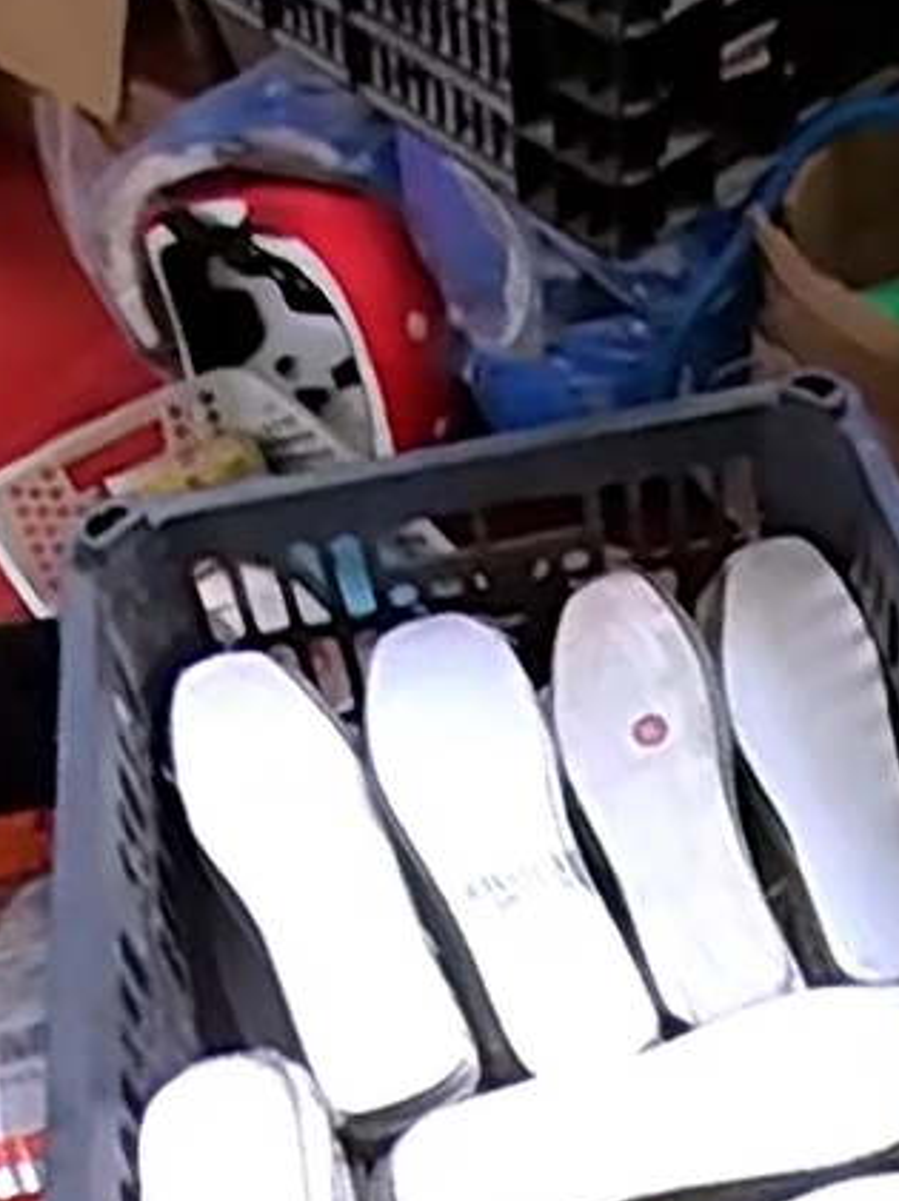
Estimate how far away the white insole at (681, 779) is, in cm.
79.9
